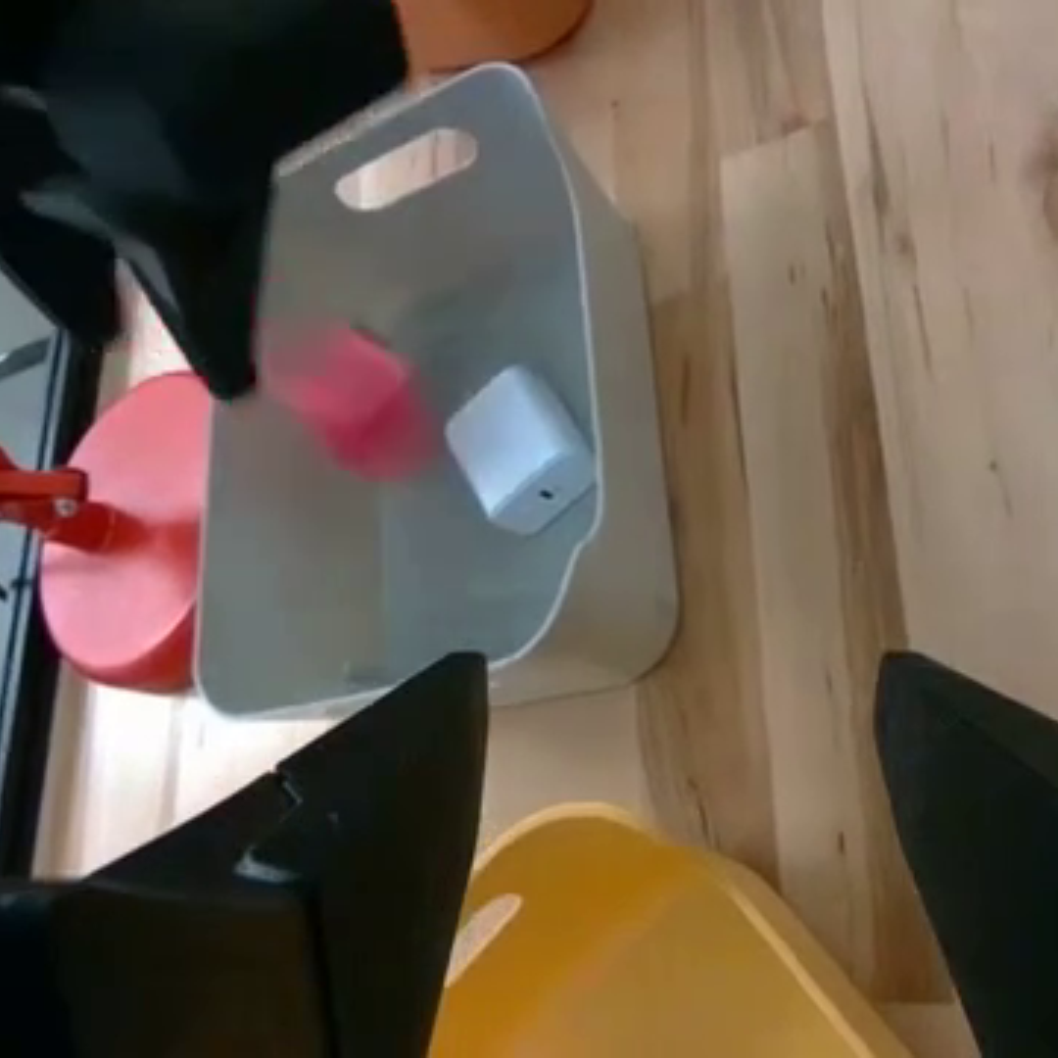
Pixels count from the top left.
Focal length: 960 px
Q1. From the camera's view, which side of the pink cube @ (348, 398) should I push, right or left, to slide it toward the white cube @ (524, 448)? Format: JSON
A1. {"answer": "left"}

Q2. Which direction, left or right, should a viewer glance to move from the pink cube @ (348, 398) over to the white cube @ (524, 448) in this picture? Format: JSON
A2. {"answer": "right"}

